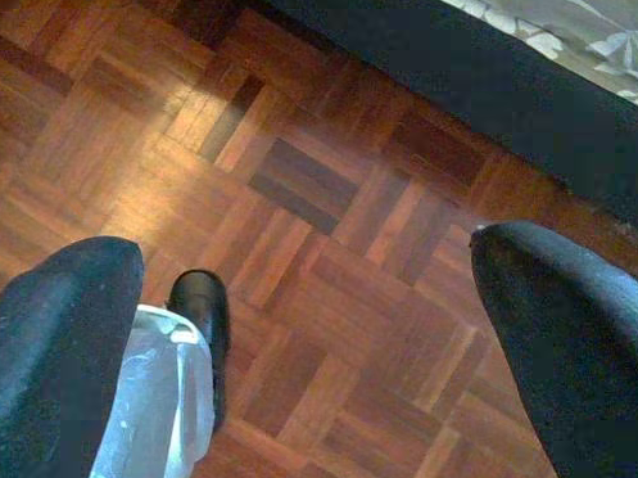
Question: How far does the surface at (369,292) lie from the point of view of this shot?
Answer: 666 millimetres

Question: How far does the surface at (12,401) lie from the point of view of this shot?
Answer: 56 millimetres

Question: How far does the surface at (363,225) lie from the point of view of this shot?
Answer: 668 millimetres

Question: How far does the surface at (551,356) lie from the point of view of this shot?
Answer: 79 millimetres

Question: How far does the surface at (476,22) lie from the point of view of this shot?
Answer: 461 millimetres

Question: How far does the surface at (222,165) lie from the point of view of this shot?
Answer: 649 millimetres

